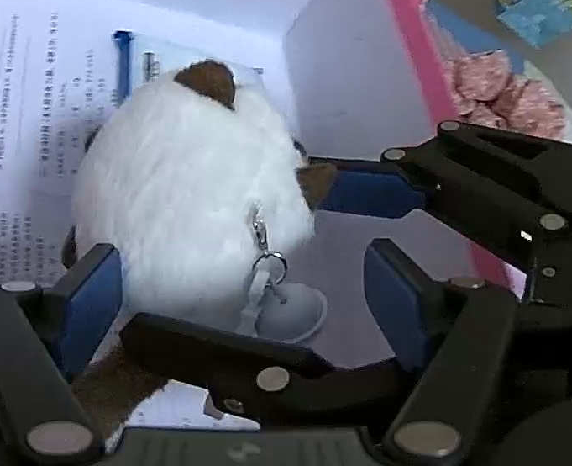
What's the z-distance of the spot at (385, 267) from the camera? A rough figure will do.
13cm
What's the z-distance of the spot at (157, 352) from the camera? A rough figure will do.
14cm
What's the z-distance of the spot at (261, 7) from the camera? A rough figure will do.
35cm
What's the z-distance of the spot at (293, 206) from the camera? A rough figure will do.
17cm
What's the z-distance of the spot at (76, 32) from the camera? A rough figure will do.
30cm
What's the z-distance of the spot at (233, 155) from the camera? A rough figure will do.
16cm
